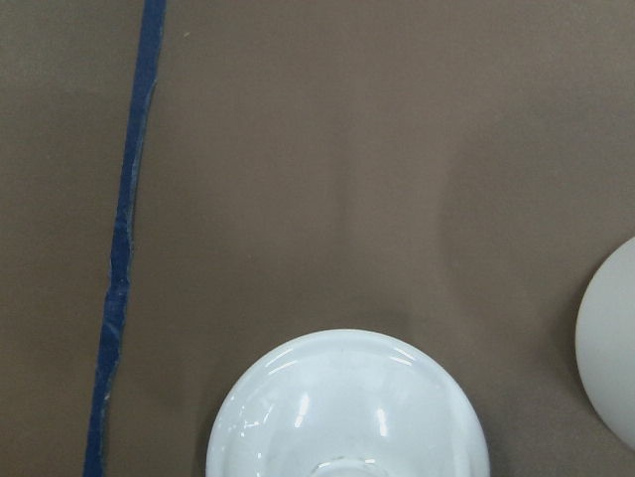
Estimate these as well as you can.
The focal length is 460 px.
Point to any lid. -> x=347, y=406
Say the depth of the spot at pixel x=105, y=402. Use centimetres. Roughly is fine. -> about 19 centimetres
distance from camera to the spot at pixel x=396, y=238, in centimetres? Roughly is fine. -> about 19 centimetres
